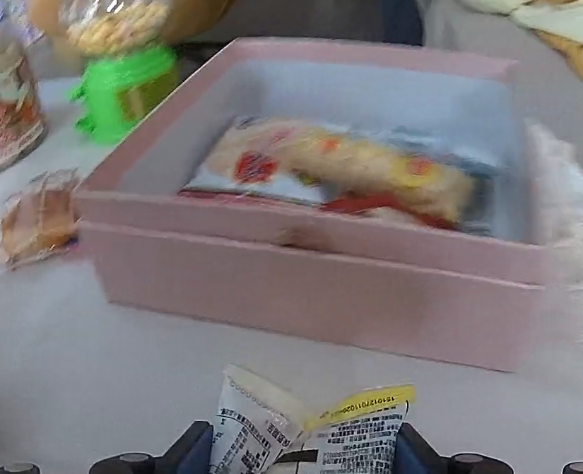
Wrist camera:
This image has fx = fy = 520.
Tell me the distance from the viewpoint to pixel [336, 104]. Use centimetres.
Measured from the camera, pixel [336, 104] is 36.1cm away.

How much farther off is pixel [138, 400] than pixel [256, 405]? Use centimetres.
Depth-wise, pixel [138, 400] exceeds pixel [256, 405] by 8.4cm.

Taking depth into account, what's the distance between pixel [225, 267] and pixel [336, 104]? Use centimetres.
Measured in 3D, the distance from pixel [225, 267] to pixel [336, 104] is 18.8cm.

How far back from the lens is pixel [82, 189]? Use centimetres.
Pixel [82, 189] sits 22.7cm from the camera.

how far away is pixel [431, 436] from the camera in this shot
Use centimetres.
Pixel [431, 436] appears at a camera distance of 18.9cm.

I need to know if pixel [275, 261] is closer than 28cm to the camera. Write 1 for yes and 0 for no.
1

Checking: how far is pixel [225, 267] from my camera right now? Use centimetres.
From the lens, pixel [225, 267] is about 21.6cm away.

Using depth, how far is pixel [256, 405] from pixel [138, 400]? Use centimetres.
Pixel [256, 405] and pixel [138, 400] sit about 10.5cm from each other.

